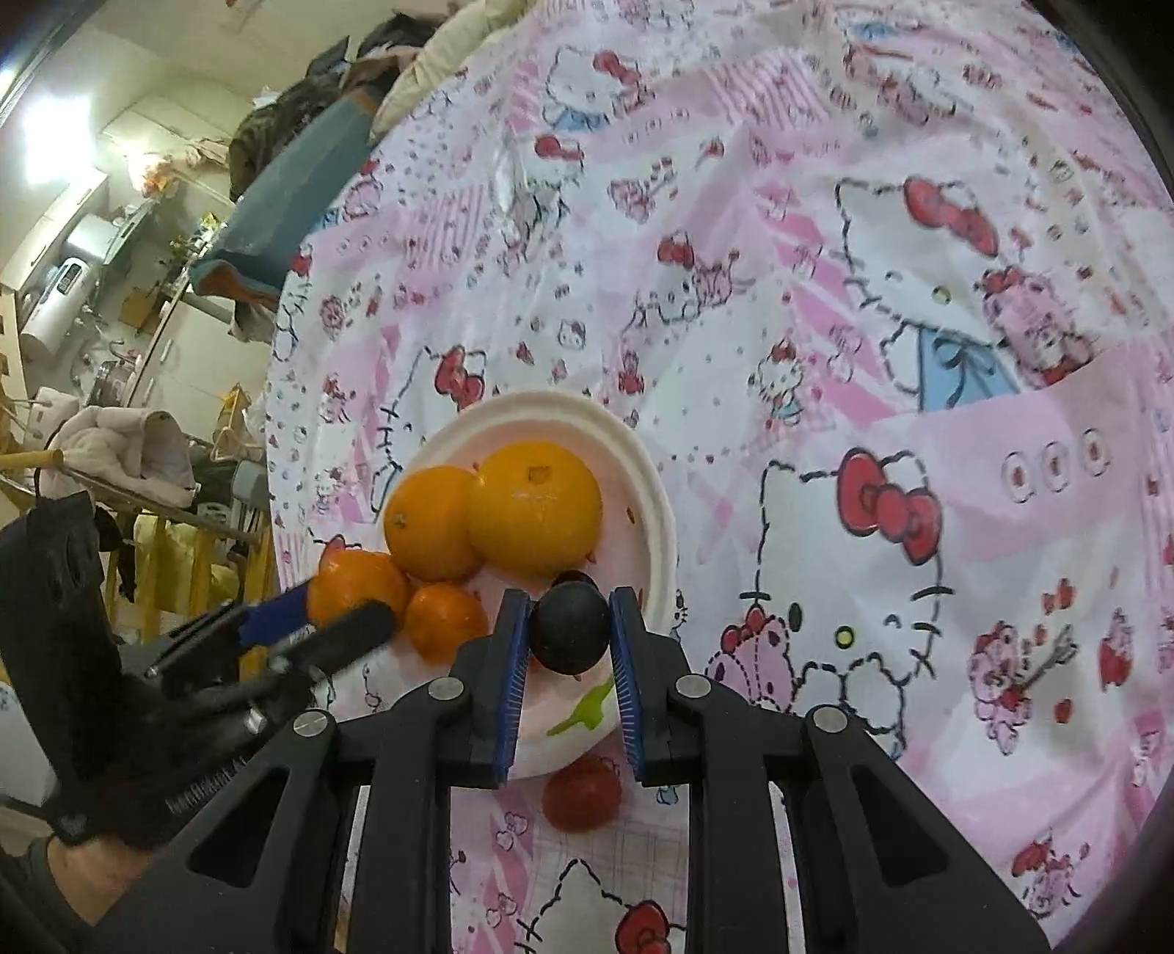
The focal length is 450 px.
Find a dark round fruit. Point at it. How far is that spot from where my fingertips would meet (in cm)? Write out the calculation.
Where the fingertips would meet: pixel (572, 613), depth ~ 12.9 cm
Dark round fruit: pixel (571, 628), depth ~ 11.0 cm
Ahead = object depth - fingertip depth = 11.0 - 12.9 = -1.9 cm
Right of the fingertips ~ 0.0 cm
Down from the fingertips ~ -0.1 cm
Distance = sqrt(ahead**2 + right**2 + down**2) = sqrt((-1.9)**2 + 0.0**2 + (-0.1)**2) = 1.9 cm
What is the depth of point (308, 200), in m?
0.411
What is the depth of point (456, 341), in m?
0.308
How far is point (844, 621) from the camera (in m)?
0.129
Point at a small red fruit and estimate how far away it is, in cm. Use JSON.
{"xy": [582, 793], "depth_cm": 15.5}
